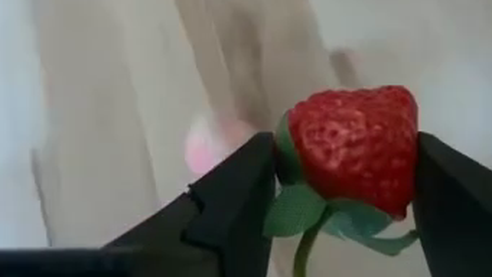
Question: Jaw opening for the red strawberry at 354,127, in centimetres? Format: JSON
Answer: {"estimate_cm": 2.5}

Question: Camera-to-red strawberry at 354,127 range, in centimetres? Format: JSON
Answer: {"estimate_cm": 9.6}

